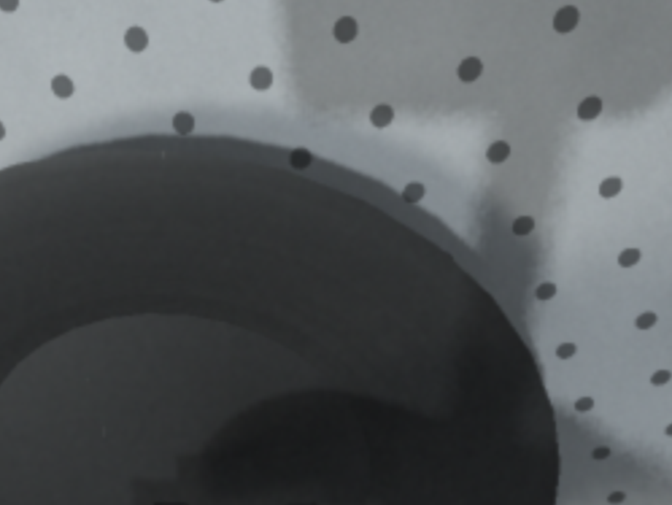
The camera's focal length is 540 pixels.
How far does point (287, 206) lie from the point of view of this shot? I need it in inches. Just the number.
3.9
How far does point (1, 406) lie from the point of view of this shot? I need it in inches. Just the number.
4.7
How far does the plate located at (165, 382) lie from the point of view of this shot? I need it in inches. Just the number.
4.9
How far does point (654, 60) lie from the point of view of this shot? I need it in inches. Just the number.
4.6
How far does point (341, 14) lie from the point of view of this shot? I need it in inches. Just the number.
4.1
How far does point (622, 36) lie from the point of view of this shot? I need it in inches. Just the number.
4.5
